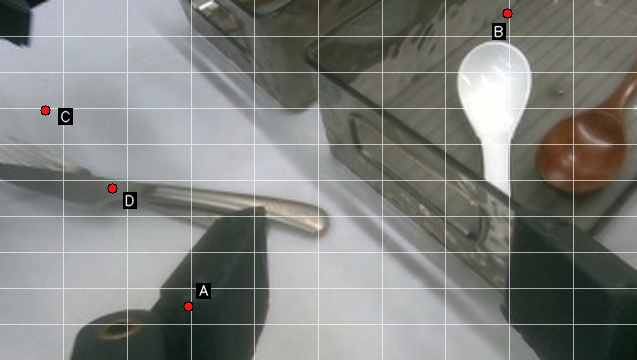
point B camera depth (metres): 0.331
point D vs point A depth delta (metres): 0.217
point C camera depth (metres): 0.359
